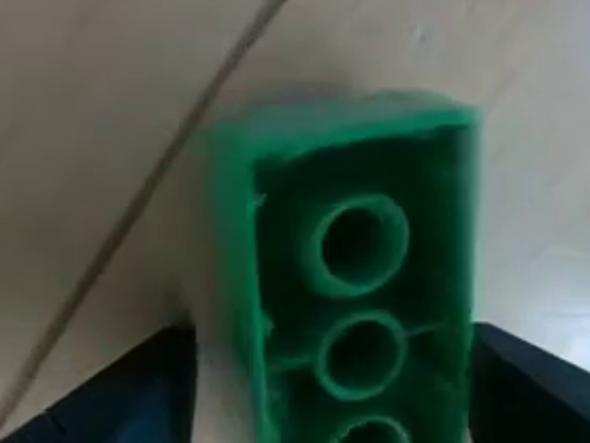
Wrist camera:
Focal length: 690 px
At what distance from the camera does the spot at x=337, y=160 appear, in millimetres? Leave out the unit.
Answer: 85
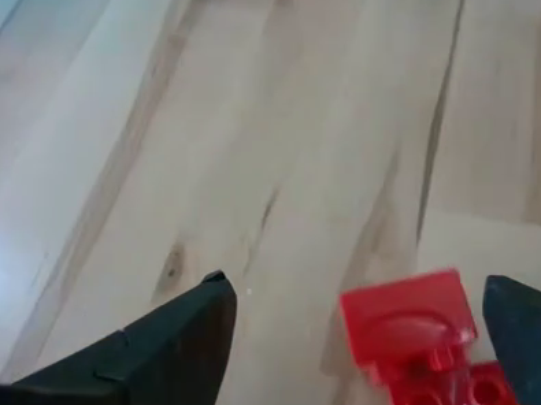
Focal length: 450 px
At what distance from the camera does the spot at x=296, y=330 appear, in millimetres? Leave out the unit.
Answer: 145
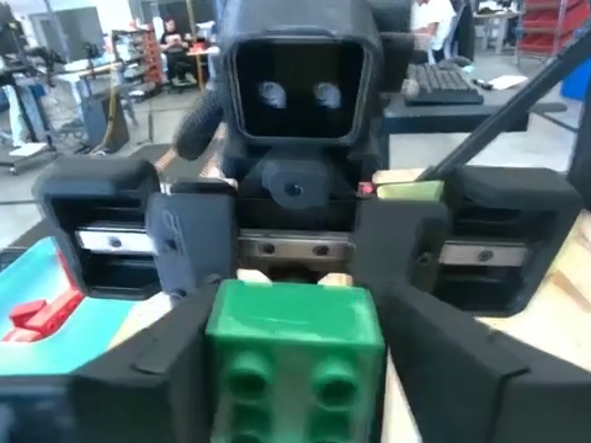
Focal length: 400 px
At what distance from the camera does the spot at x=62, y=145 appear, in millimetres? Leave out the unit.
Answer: 3660
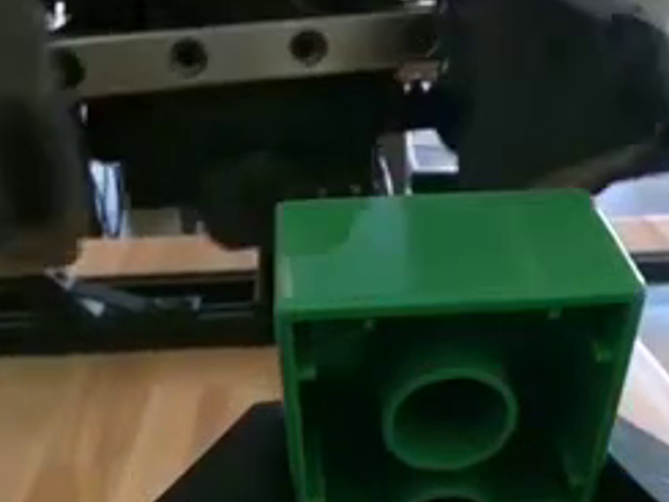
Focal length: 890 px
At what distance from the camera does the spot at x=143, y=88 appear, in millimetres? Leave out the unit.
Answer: 153
